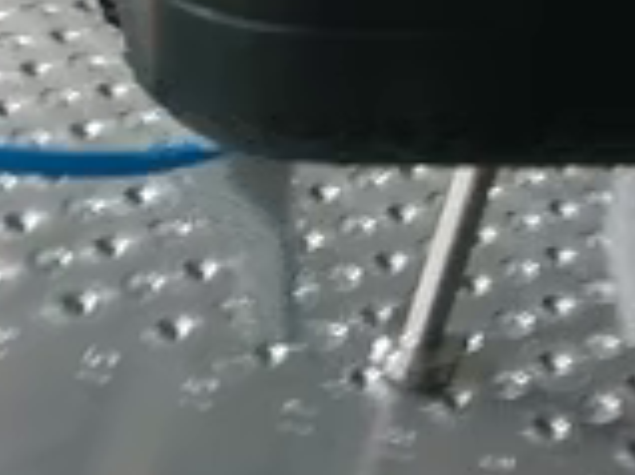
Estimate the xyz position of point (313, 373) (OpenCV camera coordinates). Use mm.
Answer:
(-1, 27, 245)

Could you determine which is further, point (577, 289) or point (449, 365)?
point (577, 289)

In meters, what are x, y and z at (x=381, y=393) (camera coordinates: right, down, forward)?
(0.013, 0.031, 0.244)

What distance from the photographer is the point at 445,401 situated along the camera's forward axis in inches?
9.68

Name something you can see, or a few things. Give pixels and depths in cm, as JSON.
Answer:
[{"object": "post", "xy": [449, 225], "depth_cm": 23.0}]

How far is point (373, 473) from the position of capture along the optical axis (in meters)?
0.226

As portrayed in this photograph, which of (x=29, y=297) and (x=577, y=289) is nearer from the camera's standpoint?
(x=29, y=297)

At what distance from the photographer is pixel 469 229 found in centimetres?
23.1

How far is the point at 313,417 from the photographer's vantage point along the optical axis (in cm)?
23.5

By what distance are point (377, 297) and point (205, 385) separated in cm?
4.9

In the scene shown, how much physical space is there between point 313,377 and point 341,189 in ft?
0.217

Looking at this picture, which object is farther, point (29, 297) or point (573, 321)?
point (573, 321)

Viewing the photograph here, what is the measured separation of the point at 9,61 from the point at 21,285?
8.7 cm

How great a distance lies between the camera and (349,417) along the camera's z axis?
0.237m

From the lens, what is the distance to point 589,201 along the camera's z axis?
1.030 ft

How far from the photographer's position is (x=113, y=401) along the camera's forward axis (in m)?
0.229

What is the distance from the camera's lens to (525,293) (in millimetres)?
278

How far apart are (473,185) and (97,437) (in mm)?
82
